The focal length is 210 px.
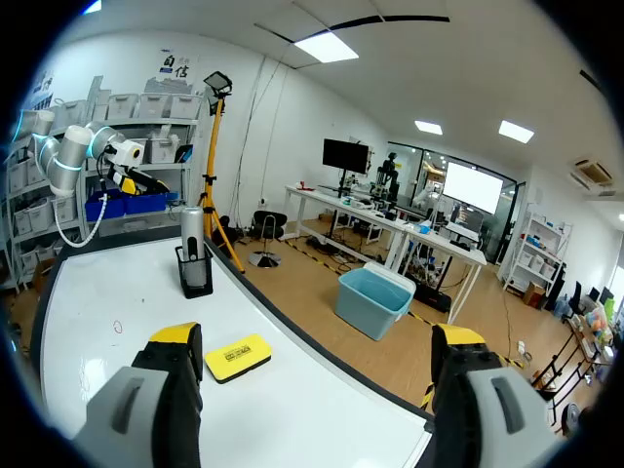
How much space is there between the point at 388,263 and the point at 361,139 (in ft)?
11.562

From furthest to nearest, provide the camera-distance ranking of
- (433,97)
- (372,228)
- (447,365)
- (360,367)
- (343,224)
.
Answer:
(343,224)
(372,228)
(433,97)
(360,367)
(447,365)

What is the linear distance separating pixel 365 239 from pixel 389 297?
2.161 metres

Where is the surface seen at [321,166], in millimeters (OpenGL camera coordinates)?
(77, 1348, -3666)

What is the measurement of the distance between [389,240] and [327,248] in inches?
65.99

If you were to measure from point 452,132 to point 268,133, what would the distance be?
3.842 metres

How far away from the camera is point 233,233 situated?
2318 mm

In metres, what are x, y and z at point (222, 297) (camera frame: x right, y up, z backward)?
(-0.216, -0.136, -0.422)

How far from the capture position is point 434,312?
5.849ft

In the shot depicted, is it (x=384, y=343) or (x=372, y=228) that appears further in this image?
(x=372, y=228)

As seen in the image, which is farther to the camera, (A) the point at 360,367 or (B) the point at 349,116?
(B) the point at 349,116

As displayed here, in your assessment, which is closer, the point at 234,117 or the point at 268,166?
the point at 234,117

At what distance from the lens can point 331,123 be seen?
3.438 m

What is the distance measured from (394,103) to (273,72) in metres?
2.319

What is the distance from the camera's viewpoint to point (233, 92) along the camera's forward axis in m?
1.971

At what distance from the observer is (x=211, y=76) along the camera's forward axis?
1.080 meters

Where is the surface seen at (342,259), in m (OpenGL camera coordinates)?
(0.326, -0.270, -2.602)

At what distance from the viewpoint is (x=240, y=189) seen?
103.66 inches

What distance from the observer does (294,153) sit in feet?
10.225

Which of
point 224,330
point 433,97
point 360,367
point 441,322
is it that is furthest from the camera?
point 433,97

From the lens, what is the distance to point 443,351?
66 mm

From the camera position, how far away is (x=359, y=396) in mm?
255

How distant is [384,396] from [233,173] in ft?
9.085
